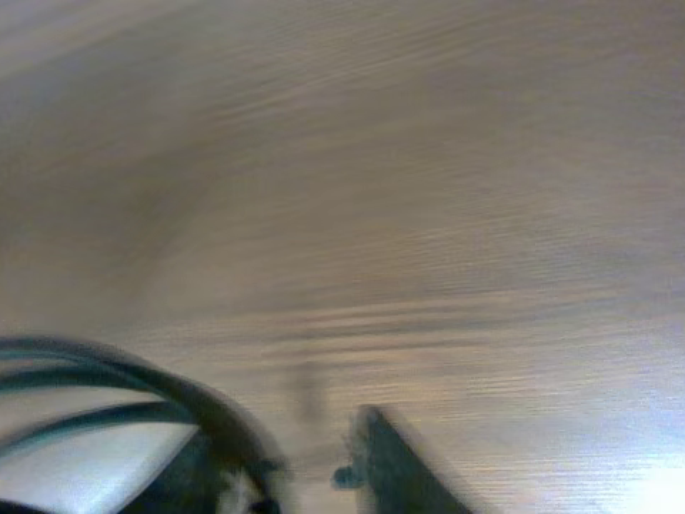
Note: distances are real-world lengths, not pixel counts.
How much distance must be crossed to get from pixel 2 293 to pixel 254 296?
0.23 metres

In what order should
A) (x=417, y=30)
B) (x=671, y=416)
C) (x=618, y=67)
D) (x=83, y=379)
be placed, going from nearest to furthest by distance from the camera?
(x=671, y=416)
(x=618, y=67)
(x=417, y=30)
(x=83, y=379)

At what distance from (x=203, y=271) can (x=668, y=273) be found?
0.27 meters

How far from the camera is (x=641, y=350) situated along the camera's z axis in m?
0.26

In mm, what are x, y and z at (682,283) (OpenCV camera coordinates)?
(176, 14, 255)

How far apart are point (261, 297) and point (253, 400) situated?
0.07m

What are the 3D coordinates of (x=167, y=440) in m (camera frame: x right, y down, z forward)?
(-0.122, 0.128, 0.312)

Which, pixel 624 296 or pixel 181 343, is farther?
pixel 181 343

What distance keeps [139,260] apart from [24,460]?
18.2 cm

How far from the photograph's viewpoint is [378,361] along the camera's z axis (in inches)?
11.19

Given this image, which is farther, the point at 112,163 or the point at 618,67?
the point at 112,163

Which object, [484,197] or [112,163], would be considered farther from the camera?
[112,163]

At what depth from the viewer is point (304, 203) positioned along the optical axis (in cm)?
30.5

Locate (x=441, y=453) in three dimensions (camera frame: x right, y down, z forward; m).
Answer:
(0.057, 0.113, 0.272)

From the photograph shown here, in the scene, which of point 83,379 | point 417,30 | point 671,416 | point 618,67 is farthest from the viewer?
point 83,379

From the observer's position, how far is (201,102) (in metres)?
0.33

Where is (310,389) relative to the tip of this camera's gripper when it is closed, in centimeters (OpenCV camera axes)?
(-1.2, 4.9, 19.7)

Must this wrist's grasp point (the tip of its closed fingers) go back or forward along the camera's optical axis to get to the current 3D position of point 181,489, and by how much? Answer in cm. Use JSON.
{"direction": "back", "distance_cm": 3.4}

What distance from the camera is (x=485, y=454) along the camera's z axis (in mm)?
267

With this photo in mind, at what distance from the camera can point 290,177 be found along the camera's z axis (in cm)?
30.9

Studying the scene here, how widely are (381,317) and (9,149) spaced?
34.3 cm

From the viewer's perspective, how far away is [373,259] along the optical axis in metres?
0.29

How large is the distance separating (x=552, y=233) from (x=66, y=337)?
34.4 cm

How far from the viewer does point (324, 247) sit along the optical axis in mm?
299

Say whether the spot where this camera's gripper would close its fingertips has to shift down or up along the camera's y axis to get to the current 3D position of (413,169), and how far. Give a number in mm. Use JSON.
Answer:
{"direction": "up", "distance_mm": 89}

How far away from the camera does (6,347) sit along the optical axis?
1.147 feet

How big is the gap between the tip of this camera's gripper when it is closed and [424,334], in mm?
194
